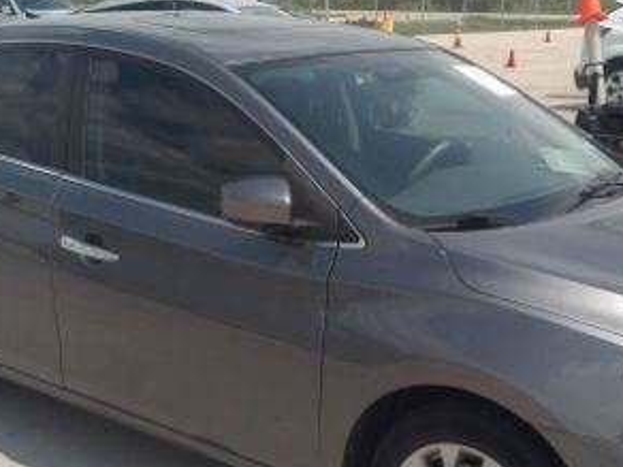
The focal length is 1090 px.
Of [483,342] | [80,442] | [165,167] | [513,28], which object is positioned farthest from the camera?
[513,28]

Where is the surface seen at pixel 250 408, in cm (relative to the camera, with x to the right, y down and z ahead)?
(-19, 56, 345)

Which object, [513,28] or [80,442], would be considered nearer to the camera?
[80,442]

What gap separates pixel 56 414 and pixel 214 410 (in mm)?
1448

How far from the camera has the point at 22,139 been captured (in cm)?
423

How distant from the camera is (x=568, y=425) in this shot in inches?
106

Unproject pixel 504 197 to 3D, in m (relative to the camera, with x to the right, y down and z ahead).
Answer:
(0.62, -0.12, 3.51)

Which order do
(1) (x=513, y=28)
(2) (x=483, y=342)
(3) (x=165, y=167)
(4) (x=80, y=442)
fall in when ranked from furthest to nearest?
(1) (x=513, y=28)
(4) (x=80, y=442)
(3) (x=165, y=167)
(2) (x=483, y=342)

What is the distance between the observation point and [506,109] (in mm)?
4217

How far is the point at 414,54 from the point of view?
4.30 m

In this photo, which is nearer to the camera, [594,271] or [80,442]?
[594,271]

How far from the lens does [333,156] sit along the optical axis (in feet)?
11.1

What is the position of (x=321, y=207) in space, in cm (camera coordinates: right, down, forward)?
(3, -7, 328)

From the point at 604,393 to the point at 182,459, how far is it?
6.90 ft

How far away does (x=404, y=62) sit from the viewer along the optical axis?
13.6ft

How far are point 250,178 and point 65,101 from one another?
1.05m

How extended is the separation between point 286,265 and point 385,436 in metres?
0.59

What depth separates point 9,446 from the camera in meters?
4.44

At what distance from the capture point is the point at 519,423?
2.84 metres

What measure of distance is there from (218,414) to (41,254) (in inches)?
38.0

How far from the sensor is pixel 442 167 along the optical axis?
3.59m

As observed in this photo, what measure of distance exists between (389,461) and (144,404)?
1057 mm

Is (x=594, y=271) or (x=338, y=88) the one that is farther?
(x=338, y=88)
